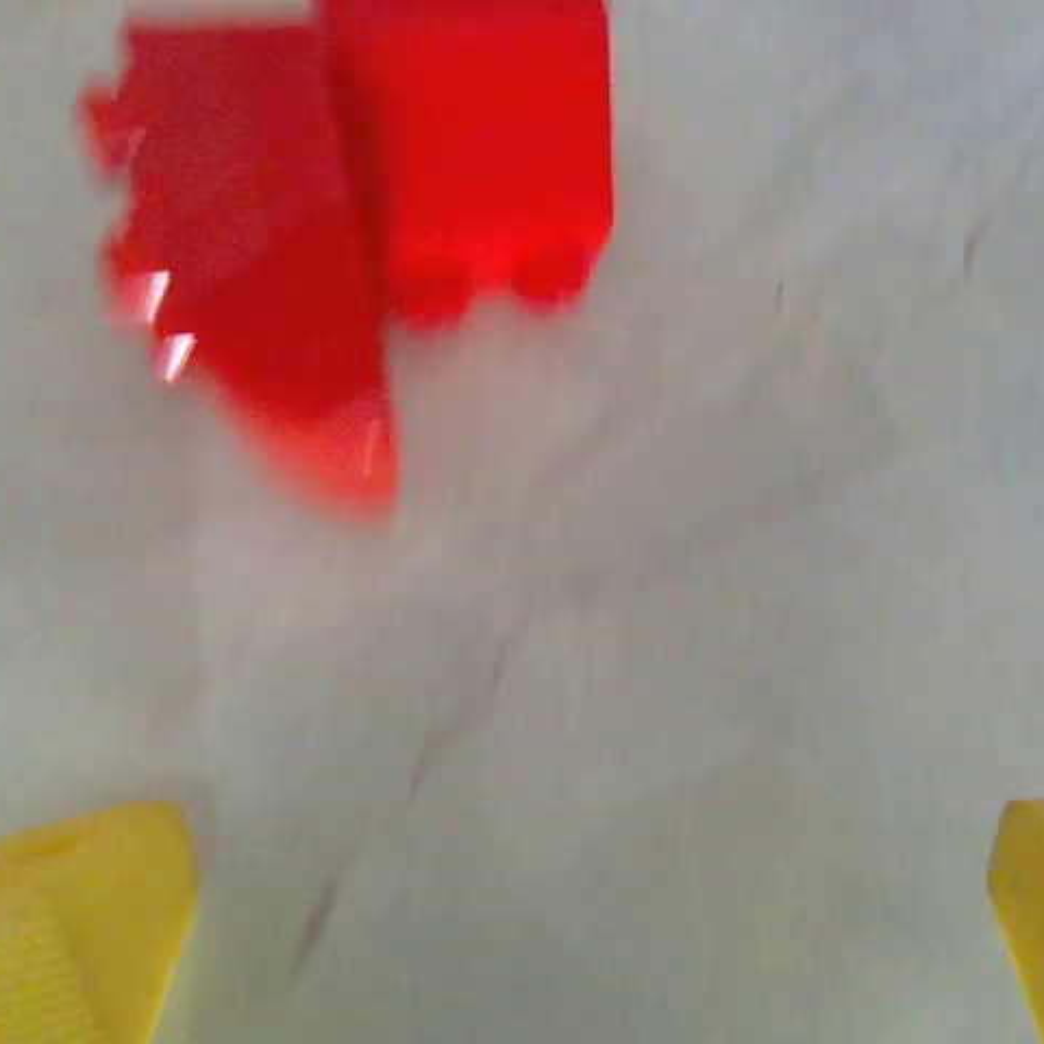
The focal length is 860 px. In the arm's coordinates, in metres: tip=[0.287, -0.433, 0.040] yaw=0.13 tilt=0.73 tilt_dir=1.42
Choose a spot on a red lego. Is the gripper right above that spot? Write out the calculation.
Red lego: at (475, 98)
Going straight down, the gripper lands at: (560, 832)
Error right in the image ≈ -0.016 m
Error up in the image ≈ 0.083 m
Image right, in the arm's axes = (cos(yaw), sin(yaw)) = (cos(0.13), sin(0.13)) = (0.992, 0.130)
Image up, in the arm's axes = (-sin(yaw), cos(yaw)) = (-0.130, 0.992)
Move = error right × image right + error up × image up = -0.016 × (0.992, 0.130) + 0.083 × (-0.130, 0.992) = (-0.027, 0.080) m
New position = tip + move = (0.287, -0.433) + (-0.027, 0.080) = (0.260, -0.353) m
Distance to move = √((-0.027)² + 0.080²) = 0.084 m
Lined up (within 0.02 m)? 0.084 ≥ 0.02, so no
